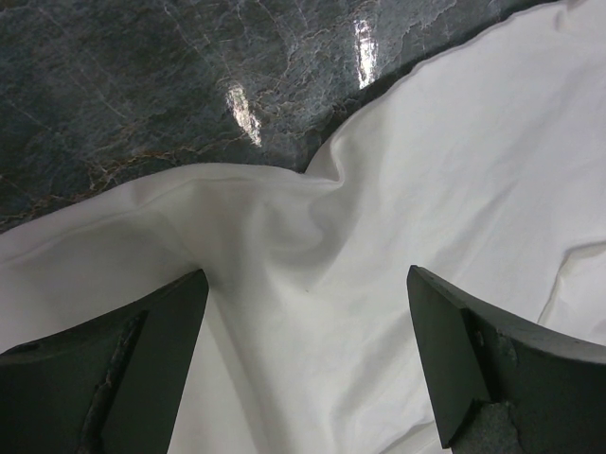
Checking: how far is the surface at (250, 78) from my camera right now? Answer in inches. Approx. 5.0in.
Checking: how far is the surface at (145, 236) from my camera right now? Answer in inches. Approx. 5.1in.
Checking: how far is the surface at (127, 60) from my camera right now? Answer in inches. Approx. 4.3in.
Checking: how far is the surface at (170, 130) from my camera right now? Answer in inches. Approx. 4.8in.
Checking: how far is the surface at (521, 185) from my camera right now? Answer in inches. Approx. 8.8in.
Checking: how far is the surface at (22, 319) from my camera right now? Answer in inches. Approx. 4.8in.
